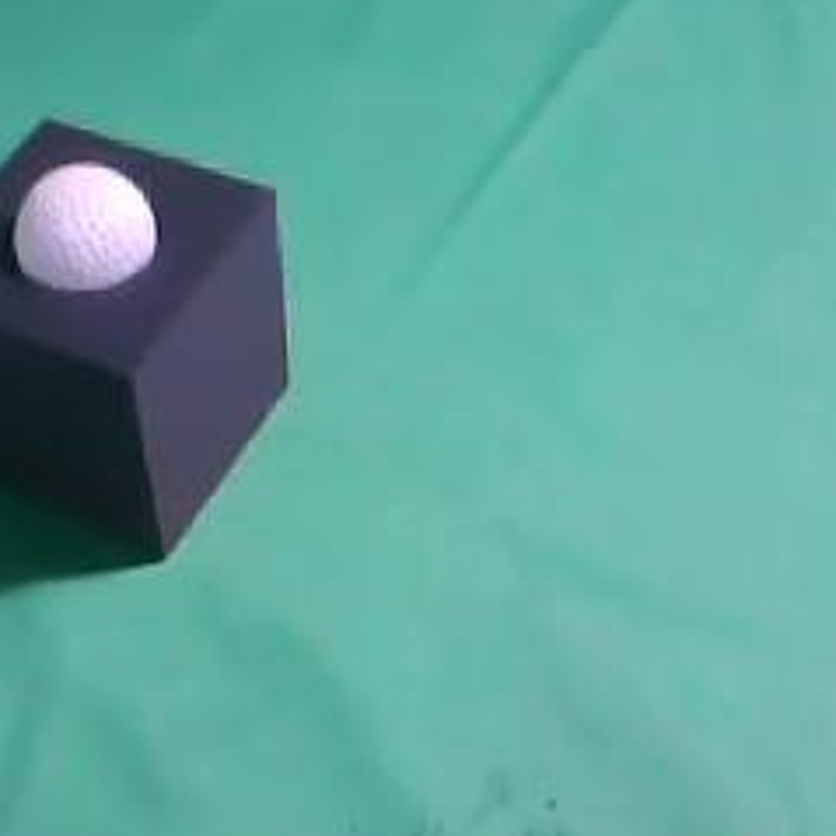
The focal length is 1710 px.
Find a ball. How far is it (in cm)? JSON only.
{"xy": [85, 229], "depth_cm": 46.5}
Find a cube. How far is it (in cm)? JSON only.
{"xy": [169, 383], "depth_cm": 46.7}
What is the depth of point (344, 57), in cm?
65.9
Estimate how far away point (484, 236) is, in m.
0.586
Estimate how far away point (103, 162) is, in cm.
50.4
